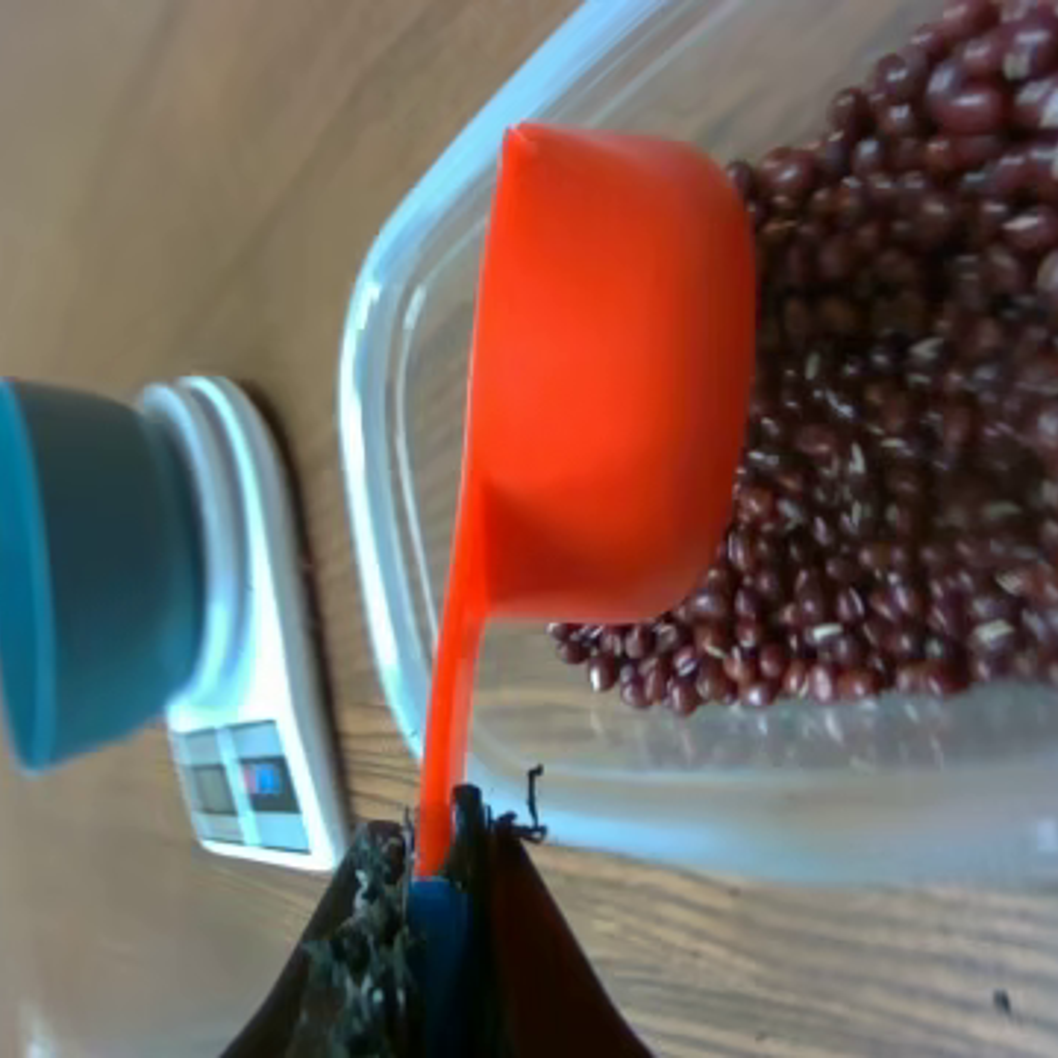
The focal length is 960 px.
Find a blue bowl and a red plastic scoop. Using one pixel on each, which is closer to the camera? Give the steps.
Blue bowl: at (83, 489), depth ≈ 34.8 cm
Red plastic scoop: at (612, 324), depth ≈ 10.5 cm
Compare the depths: 10.5 < 34.8
Closer to the camera: red plastic scoop
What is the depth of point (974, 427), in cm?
14.0
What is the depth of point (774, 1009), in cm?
20.9
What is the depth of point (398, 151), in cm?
31.9
